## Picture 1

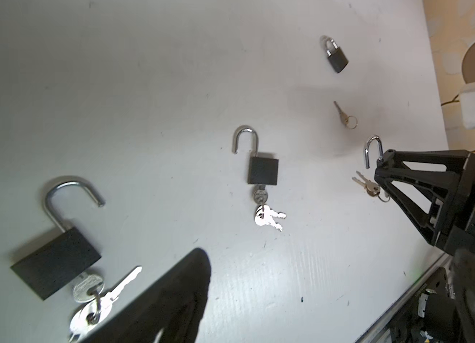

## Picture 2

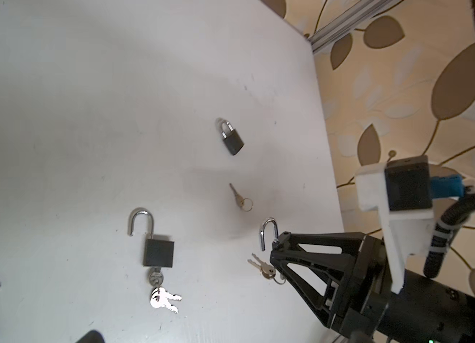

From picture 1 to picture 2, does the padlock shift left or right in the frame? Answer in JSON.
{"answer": "left"}
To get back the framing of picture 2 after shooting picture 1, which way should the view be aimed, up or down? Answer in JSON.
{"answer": "up"}
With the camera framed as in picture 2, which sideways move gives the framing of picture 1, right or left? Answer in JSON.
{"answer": "left"}
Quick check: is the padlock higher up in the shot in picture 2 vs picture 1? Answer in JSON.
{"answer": "no"}
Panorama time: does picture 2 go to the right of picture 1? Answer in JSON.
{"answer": "yes"}
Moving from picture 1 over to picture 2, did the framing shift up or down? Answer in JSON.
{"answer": "up"}
